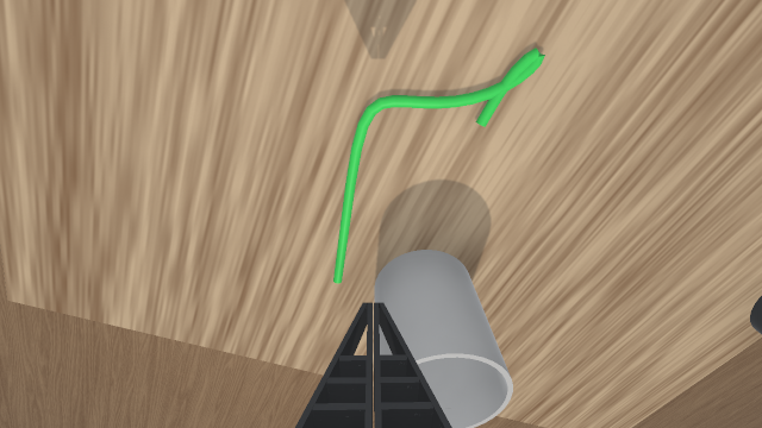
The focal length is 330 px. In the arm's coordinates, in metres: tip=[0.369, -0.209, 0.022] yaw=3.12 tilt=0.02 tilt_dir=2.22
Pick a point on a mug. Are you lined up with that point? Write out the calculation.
Mug: pixel (445, 329)
Going straight down, the gripper lands at: (370, 179)
Gap right in the image ≈ 0.039 m
Gap up in the image ≈ -0.056 m
Image right, in the arm's axes = (cos(yaw), sin(yaw)) = (cos(3.12), sin(3.12)) = (-1.000, 0.022)
Image up, in the arm's axes = (-sin(yaw), cos(yaw)) = (-0.022, -1.000)
Move = gap right * image right + gap up * image up = 0.039 * (-1.000, 0.022) + (-0.056) * (-0.022, -1.000) = (-0.038, 0.057) m
Goal = tip + move = (0.369, -0.209) + (-0.038, 0.057) = (0.331, -0.152) m
Distance to move = sqrt((-0.038)^2 + 0.057^2) = 0.069 m
Lined up (within 0.02 m)? 0.069 >= 0.02, so no
